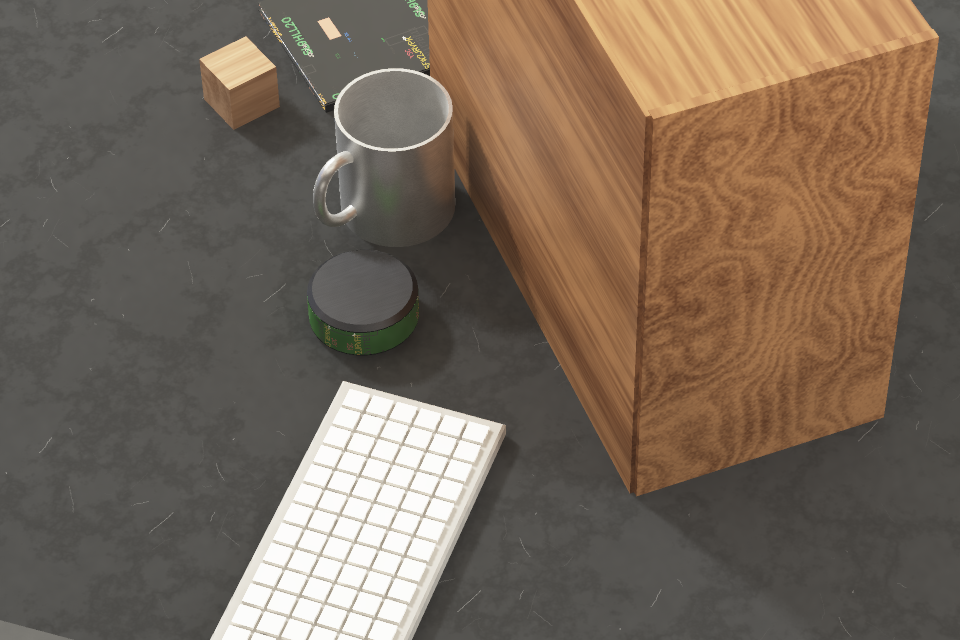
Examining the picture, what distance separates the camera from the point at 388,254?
220.1 centimetres

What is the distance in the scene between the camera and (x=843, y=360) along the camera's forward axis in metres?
2.06

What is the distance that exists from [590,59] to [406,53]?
1.744ft

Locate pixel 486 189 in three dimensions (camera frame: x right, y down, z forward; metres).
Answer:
(0.005, -0.102, 2.231)

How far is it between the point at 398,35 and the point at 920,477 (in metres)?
0.61

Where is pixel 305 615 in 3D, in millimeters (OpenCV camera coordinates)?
(-122, 207, 1997)

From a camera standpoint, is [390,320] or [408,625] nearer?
[408,625]

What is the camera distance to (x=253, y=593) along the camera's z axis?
2011mm

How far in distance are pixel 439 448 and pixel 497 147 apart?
23.9 centimetres

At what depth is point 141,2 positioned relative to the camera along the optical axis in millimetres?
2446

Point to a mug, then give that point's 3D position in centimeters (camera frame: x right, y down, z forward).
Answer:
(387, 178), at (-7.1, -10.9, 219.5)

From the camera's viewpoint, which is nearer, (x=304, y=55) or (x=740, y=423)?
(x=740, y=423)

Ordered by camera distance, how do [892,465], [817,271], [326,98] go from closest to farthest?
[817,271]
[892,465]
[326,98]

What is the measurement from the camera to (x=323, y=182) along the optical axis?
218.8 centimetres

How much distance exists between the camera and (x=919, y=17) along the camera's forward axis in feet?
6.09

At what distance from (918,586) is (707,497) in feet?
0.55

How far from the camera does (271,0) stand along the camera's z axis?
2.43m

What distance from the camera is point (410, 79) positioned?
2.23 meters
